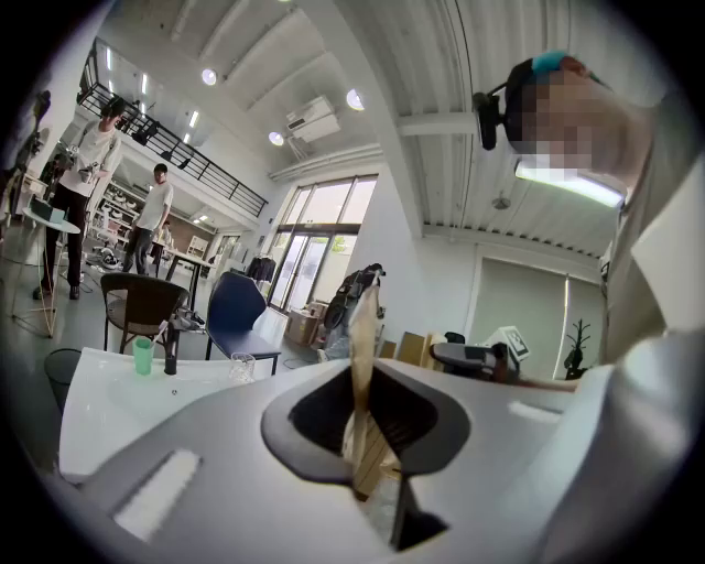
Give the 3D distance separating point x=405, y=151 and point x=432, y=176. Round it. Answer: About 25 in, straight-line.
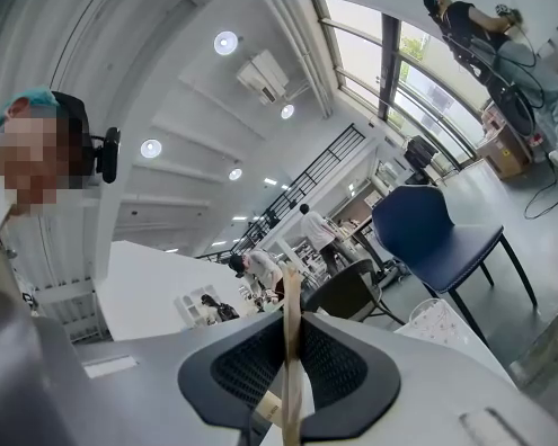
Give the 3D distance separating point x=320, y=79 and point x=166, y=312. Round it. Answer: About 289 in, straight-line.
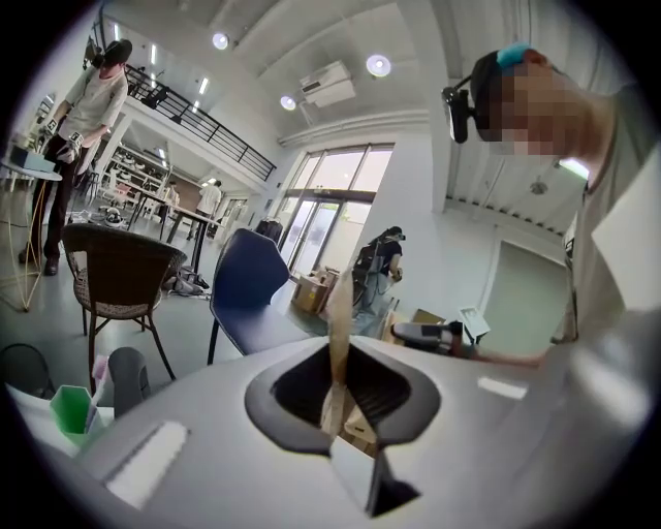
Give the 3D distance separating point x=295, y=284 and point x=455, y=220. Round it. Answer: About 142 in, straight-line.
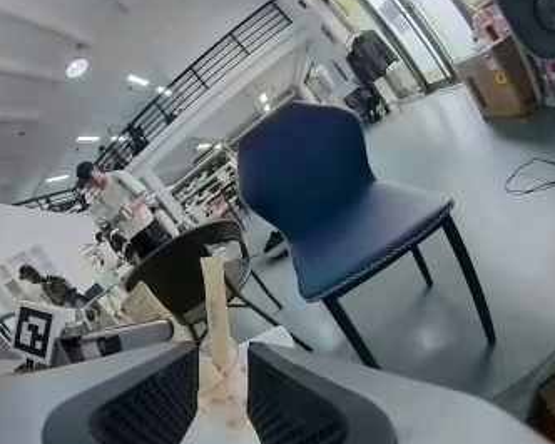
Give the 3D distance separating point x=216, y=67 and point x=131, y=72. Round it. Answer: About 85 in, straight-line.
